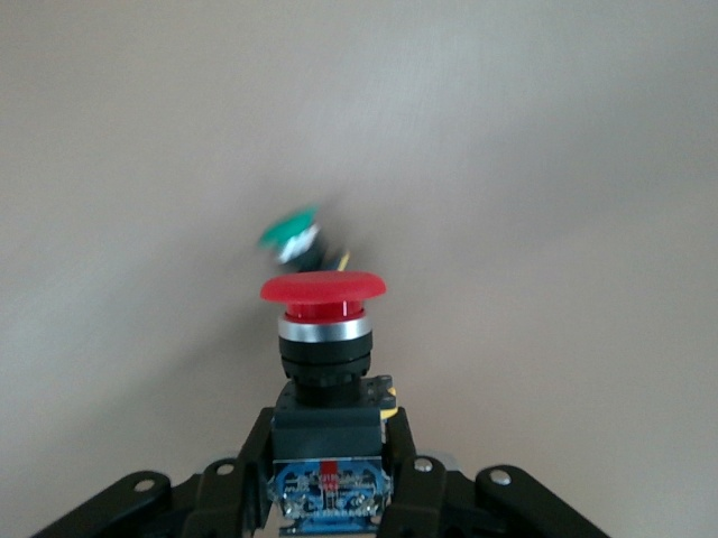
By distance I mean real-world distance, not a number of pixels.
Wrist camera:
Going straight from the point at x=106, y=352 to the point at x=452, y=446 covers 27.3 cm.
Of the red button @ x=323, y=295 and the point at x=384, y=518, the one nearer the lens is the point at x=384, y=518.
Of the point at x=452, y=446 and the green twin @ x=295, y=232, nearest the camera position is the green twin @ x=295, y=232.
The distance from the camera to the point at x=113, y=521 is 9.4 cm.
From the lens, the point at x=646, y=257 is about 31.4 cm away.
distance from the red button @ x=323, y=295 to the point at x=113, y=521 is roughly 7.9 cm
